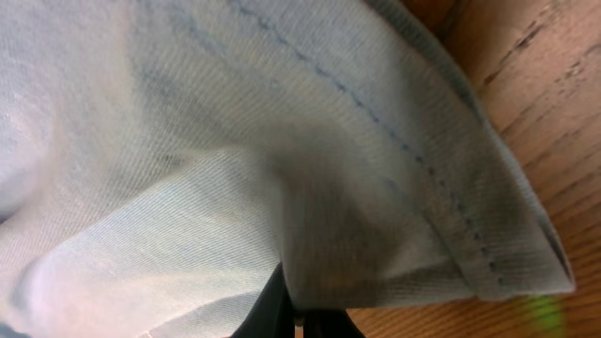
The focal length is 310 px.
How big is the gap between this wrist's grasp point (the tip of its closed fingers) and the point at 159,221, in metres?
0.06

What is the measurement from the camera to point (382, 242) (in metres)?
0.08

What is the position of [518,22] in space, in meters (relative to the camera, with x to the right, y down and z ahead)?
(0.033, -0.022, 0.045)

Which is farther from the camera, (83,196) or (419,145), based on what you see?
(83,196)

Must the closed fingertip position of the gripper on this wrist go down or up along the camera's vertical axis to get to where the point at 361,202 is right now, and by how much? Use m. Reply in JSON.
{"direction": "up", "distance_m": 0.026}

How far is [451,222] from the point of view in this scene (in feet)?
0.24

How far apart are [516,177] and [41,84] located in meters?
0.12

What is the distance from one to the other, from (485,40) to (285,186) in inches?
2.15

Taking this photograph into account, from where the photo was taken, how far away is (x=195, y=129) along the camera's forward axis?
75mm

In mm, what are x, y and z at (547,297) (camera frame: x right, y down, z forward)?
(73, 38, 89)

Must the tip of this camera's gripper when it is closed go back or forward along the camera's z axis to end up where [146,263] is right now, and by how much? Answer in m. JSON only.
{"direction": "forward", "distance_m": 0.043}

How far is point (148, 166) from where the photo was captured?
89 millimetres

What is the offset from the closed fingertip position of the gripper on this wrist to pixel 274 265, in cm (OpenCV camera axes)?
(-0.8, 0.0, 1.4)

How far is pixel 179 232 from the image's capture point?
0.11 metres

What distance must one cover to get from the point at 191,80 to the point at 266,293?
0.05 metres

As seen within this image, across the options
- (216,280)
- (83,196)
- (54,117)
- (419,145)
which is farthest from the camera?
(216,280)

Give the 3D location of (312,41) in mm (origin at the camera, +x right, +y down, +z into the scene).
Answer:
(3, -22, 54)

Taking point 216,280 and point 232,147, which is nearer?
point 232,147

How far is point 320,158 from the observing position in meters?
0.07

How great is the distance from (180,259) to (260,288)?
0.04 m

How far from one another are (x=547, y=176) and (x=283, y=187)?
59 mm

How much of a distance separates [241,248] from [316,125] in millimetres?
62

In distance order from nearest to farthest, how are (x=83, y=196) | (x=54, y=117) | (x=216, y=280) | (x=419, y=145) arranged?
(x=419, y=145) < (x=54, y=117) < (x=83, y=196) < (x=216, y=280)

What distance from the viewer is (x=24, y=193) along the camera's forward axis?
0.395ft

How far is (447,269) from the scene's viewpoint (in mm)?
84

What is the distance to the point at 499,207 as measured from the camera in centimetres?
6.8

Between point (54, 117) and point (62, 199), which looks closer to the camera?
point (54, 117)
